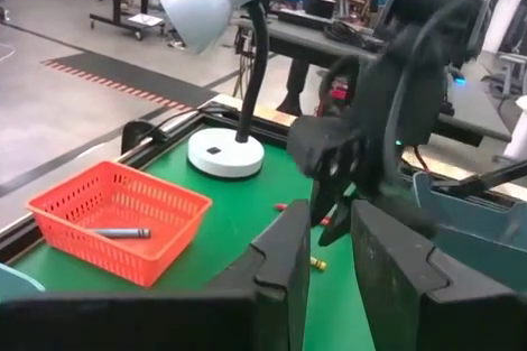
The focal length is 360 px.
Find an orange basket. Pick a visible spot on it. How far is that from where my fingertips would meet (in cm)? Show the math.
Where the fingertips would meet: pixel (332, 216), depth ≈ 11.0 cm
Orange basket: pixel (112, 197), depth ≈ 45.6 cm
Ahead = object depth − fingertip depth = 45.6 − 11.0 = 34.6 cm
Right of the fingertips ≈ -24.6 cm
Down from the fingertips ≈ 3.8 cm
Distance = √(ahead² + right² + down²) = √(34.6² + (-24.6)² + 3.8²) = 42.6 cm
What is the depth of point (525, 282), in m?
0.467
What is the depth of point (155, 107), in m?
2.611
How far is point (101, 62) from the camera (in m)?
3.134
